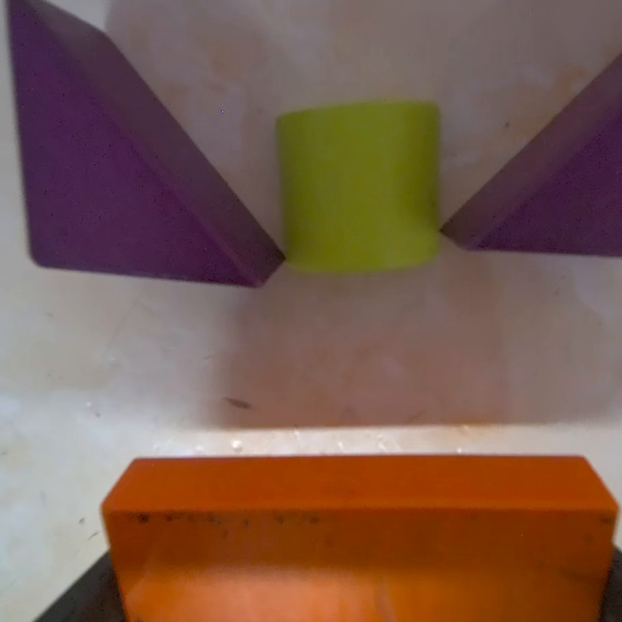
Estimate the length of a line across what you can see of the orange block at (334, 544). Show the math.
True size ≈ 8.5 cm
Opposite edges: (110, 543), (612, 547)
Apparent size = sqrt((612 - 110)^2 + (547 - 543)^2) = 502 px
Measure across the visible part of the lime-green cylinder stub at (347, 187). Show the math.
True size ≈ 3.2 cm
Opposite edges: (282, 192), (437, 182)
Apparent size = sqrt((437 - 282)^2 + (192 - 182)^2) = 155 px
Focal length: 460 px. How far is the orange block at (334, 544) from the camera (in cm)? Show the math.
Distance = focal length * true size / apparent size = 460 * 8.5 / 502 = 7.8 cm
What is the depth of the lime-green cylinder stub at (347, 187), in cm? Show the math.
Distance = focal length * true size / apparent size = 460 * 3.2 / 155 = 9.5 cm
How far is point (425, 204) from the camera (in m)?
0.10
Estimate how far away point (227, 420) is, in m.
0.12
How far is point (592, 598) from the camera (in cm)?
7.9
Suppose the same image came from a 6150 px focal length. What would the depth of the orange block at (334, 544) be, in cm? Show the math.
Distance = focal length * true size / apparent size = 6150 * 8.5 / 502 = 104.1 cm
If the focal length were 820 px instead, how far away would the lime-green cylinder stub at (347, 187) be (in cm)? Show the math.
Distance = focal length * true size / apparent size = 820 * 3.2 / 155 = 16.9 cm
